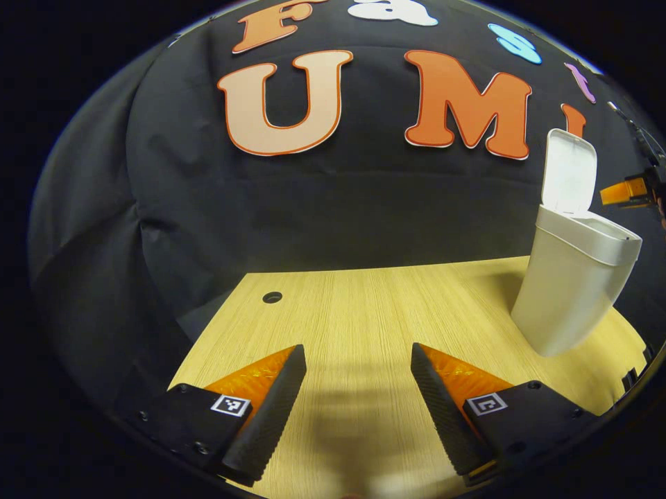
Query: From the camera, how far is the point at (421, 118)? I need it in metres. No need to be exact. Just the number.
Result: 0.37
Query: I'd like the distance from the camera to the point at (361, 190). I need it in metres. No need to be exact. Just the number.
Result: 0.48
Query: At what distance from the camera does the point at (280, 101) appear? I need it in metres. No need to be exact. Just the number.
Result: 0.36
